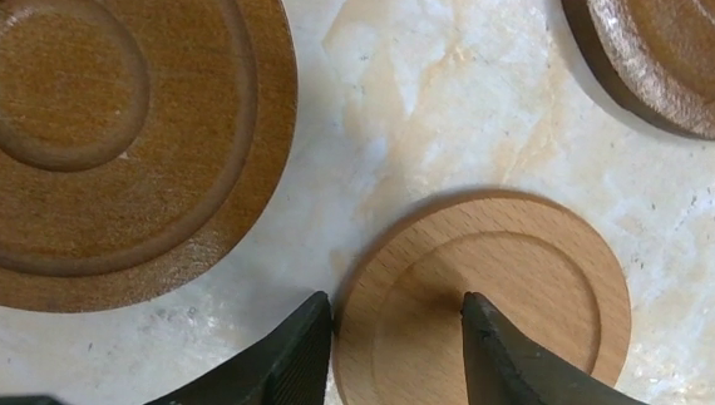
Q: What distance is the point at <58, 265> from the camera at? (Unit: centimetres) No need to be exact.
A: Around 14 centimetres.
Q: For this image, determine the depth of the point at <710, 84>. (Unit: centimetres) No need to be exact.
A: Around 14 centimetres.
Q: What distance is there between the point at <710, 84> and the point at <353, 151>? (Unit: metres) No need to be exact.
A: Around 0.10 metres.
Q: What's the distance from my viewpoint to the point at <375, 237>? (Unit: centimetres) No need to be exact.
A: Around 15 centimetres.
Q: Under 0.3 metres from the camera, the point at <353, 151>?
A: Yes.
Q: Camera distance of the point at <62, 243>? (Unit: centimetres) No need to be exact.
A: Around 14 centimetres.
